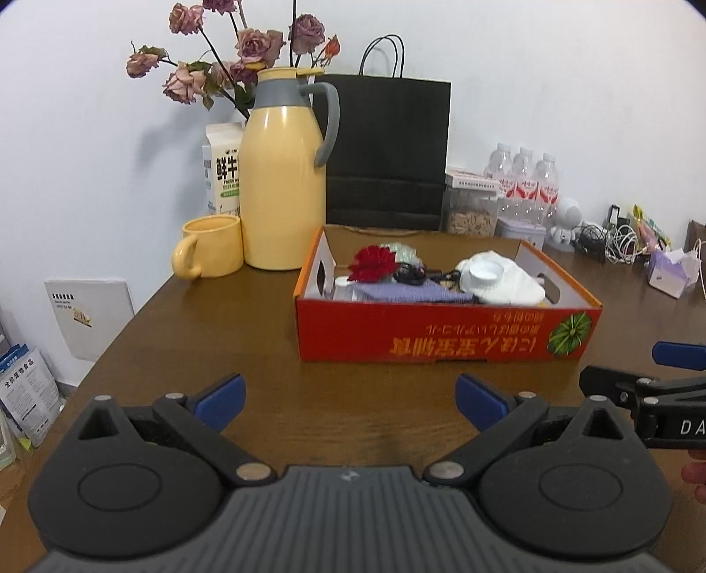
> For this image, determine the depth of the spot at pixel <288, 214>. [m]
0.465 metres.
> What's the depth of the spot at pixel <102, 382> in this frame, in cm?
25.8 centimetres.
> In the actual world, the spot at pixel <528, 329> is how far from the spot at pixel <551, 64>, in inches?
28.0 inches.
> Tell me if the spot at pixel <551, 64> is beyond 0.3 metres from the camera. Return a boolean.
True
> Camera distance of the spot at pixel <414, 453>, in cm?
22.3 centimetres.
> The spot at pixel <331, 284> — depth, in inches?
17.5 inches.
